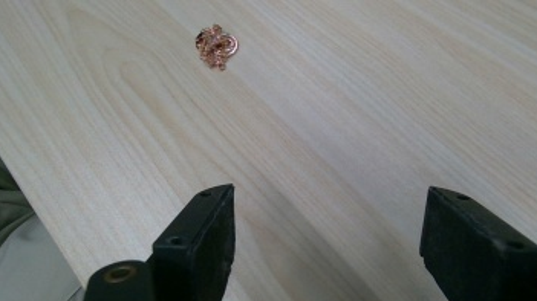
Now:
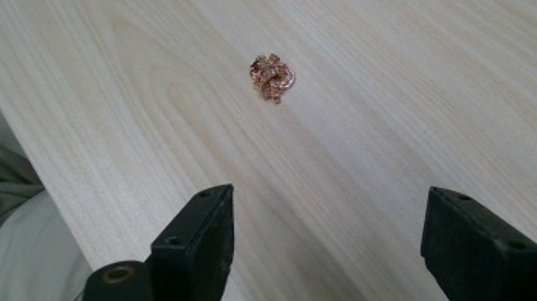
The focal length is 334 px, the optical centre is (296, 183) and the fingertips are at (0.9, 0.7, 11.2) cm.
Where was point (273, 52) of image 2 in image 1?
[215, 22]
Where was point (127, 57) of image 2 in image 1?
[82, 42]
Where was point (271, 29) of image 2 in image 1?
[216, 4]
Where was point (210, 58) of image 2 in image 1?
[158, 36]
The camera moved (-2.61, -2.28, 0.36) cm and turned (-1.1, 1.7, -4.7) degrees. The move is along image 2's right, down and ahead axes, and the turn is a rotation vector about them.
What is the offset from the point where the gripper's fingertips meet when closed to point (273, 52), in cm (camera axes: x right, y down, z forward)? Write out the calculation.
Match in image 1: (215, 22)
Lens distortion: small
With the camera's turn undone = (215, 22) rotated by (1.1, -1.7, 4.7) degrees = (218, 6)
Parallax in x = 218 - 273 = -55 px
Pixels from centre = 218 - 296 = -78 px
Depth = (focal length * move right - pixels from centre * move ahead) / parallax = (334 * (-2.61) - (-78) * 0.36) / (-55) = (-871.74 - (-28.08)) / (-55) = -843.66 / (-55) = 15.3 cm
Right of the camera = (x - centre x) * depth / focal length = (273 - 296) * 15.3 / 334 = -1.1 cm
Down from the camera = (y - centre y) * depth / focal length = (52 - 183) * 15.3 / 334 = -6.0 cm
From the fingertips = (right, down, depth) - fingertips = (-1.1, -6.0, 15.3) - (0.9, 0.7, 11.2) = (-2.0, -6.7, 4.1) cm
Between the fingers? no
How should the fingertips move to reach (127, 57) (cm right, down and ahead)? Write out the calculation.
Match in image 1: (82, 42)
Lens distortion: small
With the camera's turn undone = (82, 42) rotated by (1.1, -1.7, 4.7) degrees = (79, 14)
Parallax in x = 79 - 127 = -48 px
Pixels from centre = 79 - 296 = -217 px
Depth = (focal length * move right - pixels from centre * move ahead) / parallax = (334 * (-2.61) - (-217) * 0.36) / (-48) = (-871.74 - (-78.12)) / (-48) = -793.62 / (-48) = 16.5 cm
Right of the camera = (x - centre x) * depth / focal length = (127 - 296) * 16.5 / 334 = -8.3 cm
Down from the camera = (y - centre y) * depth / focal length = (57 - 183) * 16.5 / 334 = -6.2 cm
From the fingertips = (right, down, depth) - fingertips = (-8.3, -6.2, 16.5) - (0.9, 0.7, 11.2) = (-9.2, -6.9, 5.3) cm
Between the fingers? no
